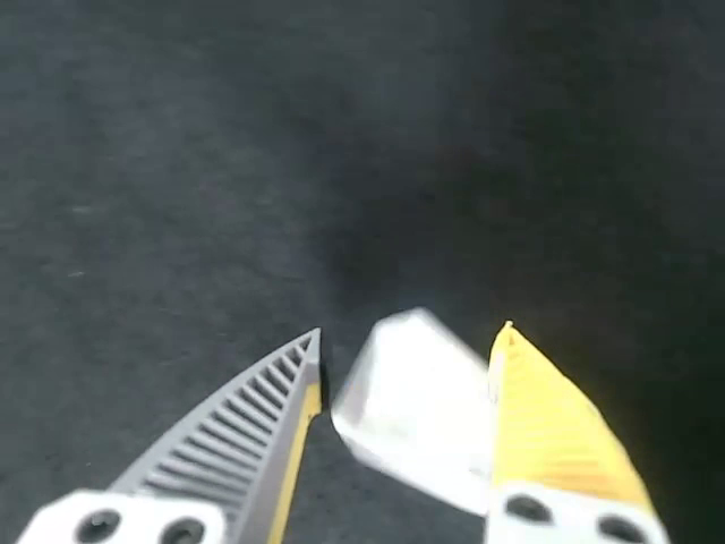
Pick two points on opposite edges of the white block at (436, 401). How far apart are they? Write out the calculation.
True span ≈ 4.3 cm
Edge pixels: (399, 479), (464, 343)
Span in the image = √((464 - 399)² + (479 - 343)²) = 151 px
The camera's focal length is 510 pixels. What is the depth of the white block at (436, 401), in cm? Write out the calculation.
Distance = focal length · true span / span in the image = 510 · 4.3 / 151 = 14.5 cm
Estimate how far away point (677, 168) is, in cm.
13.8
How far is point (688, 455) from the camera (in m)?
0.138
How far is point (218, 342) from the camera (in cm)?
14.7
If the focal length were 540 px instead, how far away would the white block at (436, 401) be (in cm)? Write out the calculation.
Distance = focal length · true span / span in the image = 540 · 4.3 / 151 = 15.4 cm
